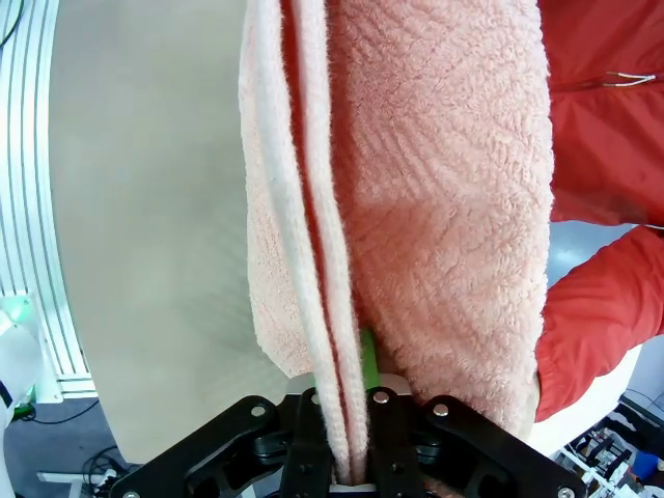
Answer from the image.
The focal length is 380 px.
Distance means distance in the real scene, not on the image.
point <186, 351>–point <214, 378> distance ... 68 mm
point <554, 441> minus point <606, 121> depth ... 798 mm
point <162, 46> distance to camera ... 417 mm
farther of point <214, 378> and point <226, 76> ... point <214, 378>
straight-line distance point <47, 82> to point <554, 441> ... 1802 mm
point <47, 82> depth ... 471 mm
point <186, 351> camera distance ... 544 mm
